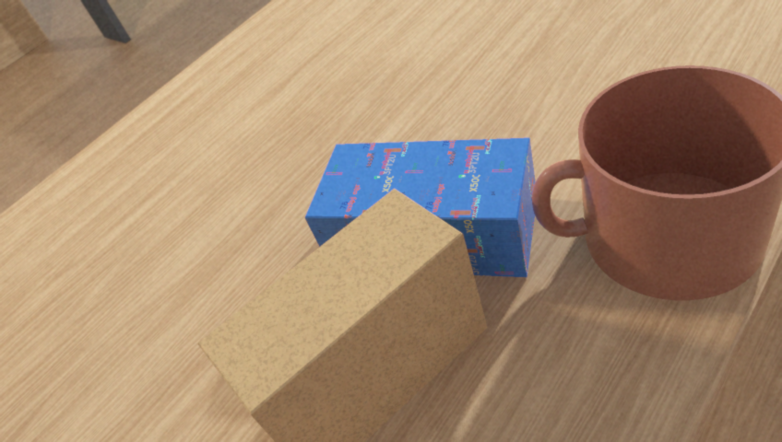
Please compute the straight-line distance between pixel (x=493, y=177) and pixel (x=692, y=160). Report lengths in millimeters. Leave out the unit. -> 125
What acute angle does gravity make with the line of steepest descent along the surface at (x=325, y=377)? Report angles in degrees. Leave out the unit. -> 0
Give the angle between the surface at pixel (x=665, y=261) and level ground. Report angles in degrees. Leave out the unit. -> 89
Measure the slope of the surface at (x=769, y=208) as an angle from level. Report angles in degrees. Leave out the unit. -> 89
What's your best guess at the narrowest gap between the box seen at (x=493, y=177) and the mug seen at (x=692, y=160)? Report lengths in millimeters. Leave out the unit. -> 5
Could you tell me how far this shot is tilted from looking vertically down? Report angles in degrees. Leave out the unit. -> 45
